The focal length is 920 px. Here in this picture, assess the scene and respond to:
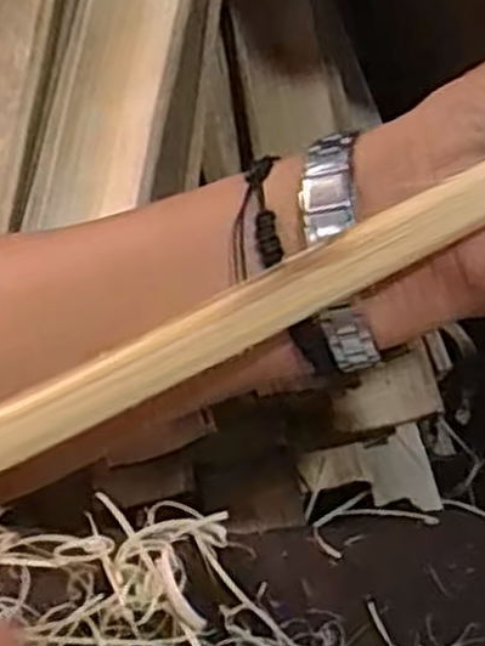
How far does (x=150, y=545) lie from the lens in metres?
0.429

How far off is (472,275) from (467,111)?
43 millimetres

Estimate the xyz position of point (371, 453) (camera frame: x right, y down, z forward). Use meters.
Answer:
(0.093, 0.094, 0.658)

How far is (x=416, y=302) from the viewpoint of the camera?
248mm

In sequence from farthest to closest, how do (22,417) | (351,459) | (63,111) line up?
(351,459)
(63,111)
(22,417)

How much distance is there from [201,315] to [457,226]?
0.065m

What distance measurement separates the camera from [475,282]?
0.242 metres

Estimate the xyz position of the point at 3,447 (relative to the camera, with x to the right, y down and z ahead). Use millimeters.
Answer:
(-57, 30, 220)

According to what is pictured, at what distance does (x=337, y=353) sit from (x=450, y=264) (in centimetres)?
4.1

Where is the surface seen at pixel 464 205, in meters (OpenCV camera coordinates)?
(0.053, -0.028, 0.220)

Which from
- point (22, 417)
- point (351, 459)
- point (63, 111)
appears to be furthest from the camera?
point (351, 459)

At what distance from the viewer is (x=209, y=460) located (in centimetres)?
58.8

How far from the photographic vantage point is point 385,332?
25.4 centimetres

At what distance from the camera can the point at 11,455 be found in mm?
221

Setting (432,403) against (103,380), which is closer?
(103,380)

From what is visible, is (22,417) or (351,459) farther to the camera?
(351,459)

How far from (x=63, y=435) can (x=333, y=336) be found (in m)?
0.079

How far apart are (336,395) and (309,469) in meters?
0.072

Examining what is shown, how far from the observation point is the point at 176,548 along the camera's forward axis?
435mm

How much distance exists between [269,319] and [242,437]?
37.5 centimetres

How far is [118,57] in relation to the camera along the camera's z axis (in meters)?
0.559

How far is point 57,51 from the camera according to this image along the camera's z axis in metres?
0.566

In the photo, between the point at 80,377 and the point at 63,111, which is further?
the point at 63,111
